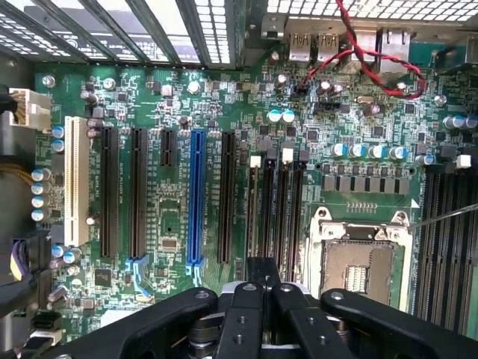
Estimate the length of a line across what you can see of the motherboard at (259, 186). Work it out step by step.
Physical size ~ 27.3 cm
Edges: (34, 203), (425, 174)
Apparent size = sqrt((425 - 34)**2 + (203 - 174)**2) = 392 px
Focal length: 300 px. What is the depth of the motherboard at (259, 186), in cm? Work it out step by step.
Depth = focal length * physical size / apparent size = 300 * 27.3 / 392 = 20.9 cm
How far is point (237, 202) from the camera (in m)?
0.207
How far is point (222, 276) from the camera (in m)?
0.212
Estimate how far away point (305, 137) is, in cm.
20.5
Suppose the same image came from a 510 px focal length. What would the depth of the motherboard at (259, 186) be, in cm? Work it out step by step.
Depth = focal length * physical size / apparent size = 510 * 27.3 / 392 = 35.5 cm
